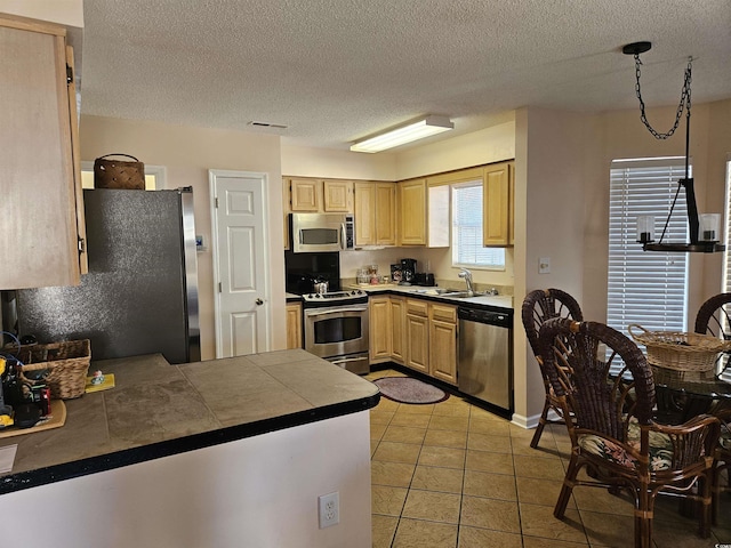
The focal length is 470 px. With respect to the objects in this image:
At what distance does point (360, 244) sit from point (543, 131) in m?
2.35

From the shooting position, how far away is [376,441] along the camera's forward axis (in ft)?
11.2

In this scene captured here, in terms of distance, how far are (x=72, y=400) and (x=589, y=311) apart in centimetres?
363

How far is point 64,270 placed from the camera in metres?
1.44

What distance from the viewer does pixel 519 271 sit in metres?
3.56

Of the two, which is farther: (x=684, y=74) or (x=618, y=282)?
(x=618, y=282)

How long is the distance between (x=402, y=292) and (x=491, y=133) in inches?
71.0

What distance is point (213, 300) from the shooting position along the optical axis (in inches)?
158

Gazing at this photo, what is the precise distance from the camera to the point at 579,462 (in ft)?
7.73

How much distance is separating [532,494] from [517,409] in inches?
41.2

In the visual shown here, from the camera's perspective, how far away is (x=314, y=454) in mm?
1672

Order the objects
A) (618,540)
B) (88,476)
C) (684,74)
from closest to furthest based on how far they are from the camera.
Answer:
(88,476) → (618,540) → (684,74)

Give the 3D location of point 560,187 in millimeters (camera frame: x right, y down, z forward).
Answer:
(1503, -665, 3645)

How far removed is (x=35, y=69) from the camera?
1.37m

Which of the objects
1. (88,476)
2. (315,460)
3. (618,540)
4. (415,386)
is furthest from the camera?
(415,386)

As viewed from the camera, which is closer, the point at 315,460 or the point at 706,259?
the point at 315,460

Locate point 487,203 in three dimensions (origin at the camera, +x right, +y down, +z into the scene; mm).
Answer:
(1080, -623, 4191)

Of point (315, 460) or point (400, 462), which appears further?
point (400, 462)

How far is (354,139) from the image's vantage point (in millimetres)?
4543

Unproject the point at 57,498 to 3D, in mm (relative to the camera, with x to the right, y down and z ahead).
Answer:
(-823, 600, 1263)

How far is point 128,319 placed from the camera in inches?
91.1

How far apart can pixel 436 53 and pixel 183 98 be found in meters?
1.73

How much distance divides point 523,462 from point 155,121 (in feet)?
12.0
